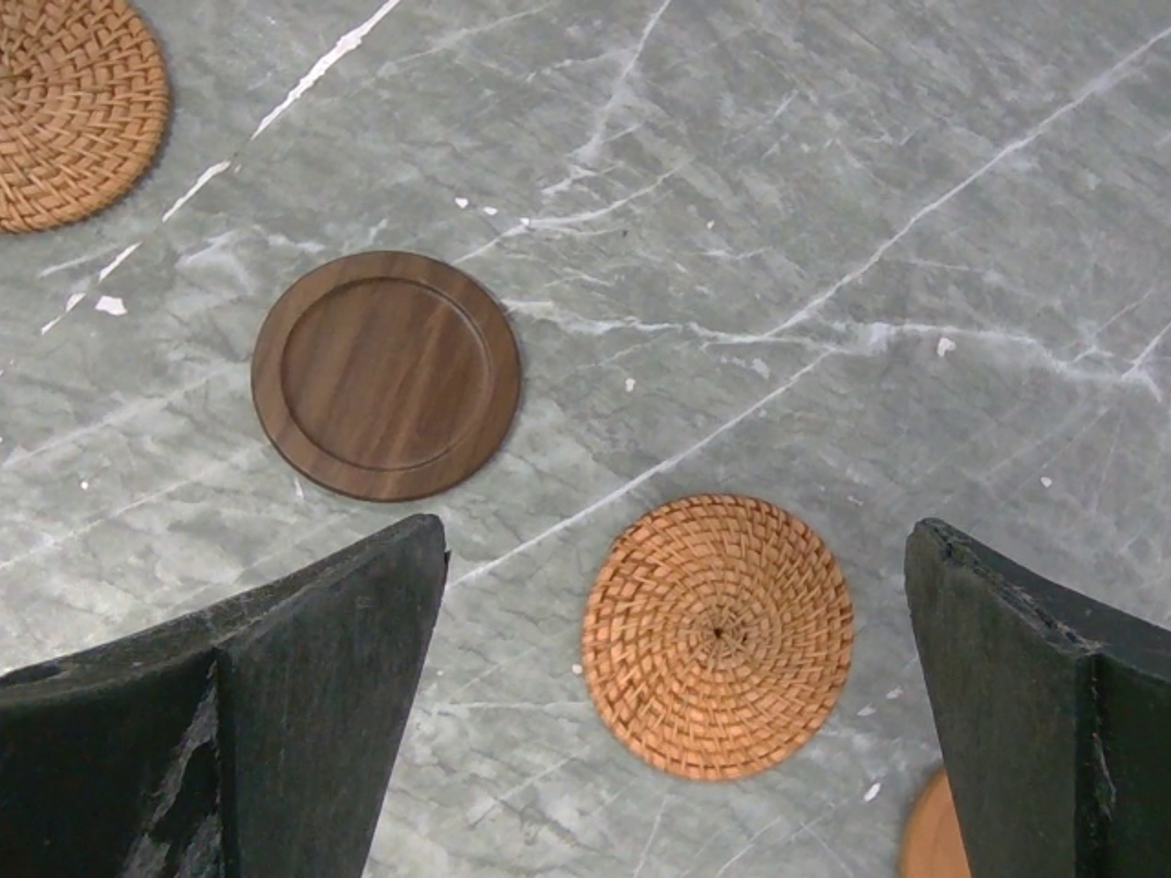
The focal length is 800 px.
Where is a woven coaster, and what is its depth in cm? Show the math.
Pixel: (719, 602)
Edge pixels: (717, 496), (717, 778)
Span in pixels = 778 - 496 = 282 px
True span: about 10.5 cm
Depth = focal length * true span / span in pixels = 800 * 10.5 / 282 = 29.8 cm
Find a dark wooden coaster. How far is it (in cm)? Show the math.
Pixel: (385, 352)
Edge pixels: (253, 376), (520, 376)
Span in pixels = 520 - 253 = 267 px
True span: about 8.9 cm
Depth = focal length * true span / span in pixels = 800 * 8.9 / 267 = 26.7 cm
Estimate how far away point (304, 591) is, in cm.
10.2
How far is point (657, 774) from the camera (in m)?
0.294
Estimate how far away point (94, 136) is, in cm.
26.4
